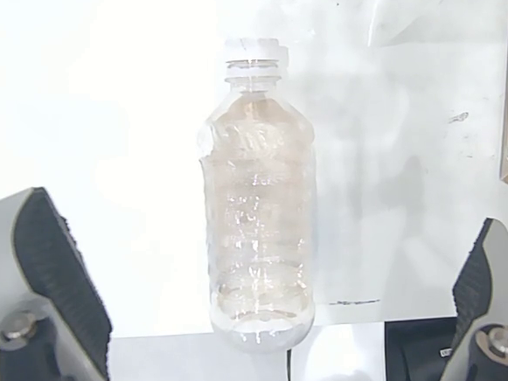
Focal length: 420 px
[request] How far off is the bottle at x=256, y=142 from whoever took this picture, in centimetres? Reply in plain English.
[reply] The depth of the bottle at x=256, y=142 is 23.6 cm.
[request] Length of the bottle at x=256, y=142 (longest side), in centimetres? Reply in plain English.
[reply] The span of the bottle at x=256, y=142 along its longest direction is 18.3 cm.
[request] Is the bottle at x=256, y=142 small enough across to fit a 11 cm opening? Yes or no?
[reply] Yes.
